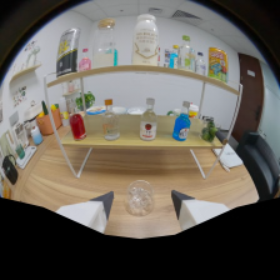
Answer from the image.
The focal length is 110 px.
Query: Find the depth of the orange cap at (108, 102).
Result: 219mm
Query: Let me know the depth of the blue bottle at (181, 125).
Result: 246mm
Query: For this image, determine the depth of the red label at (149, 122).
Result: 235mm
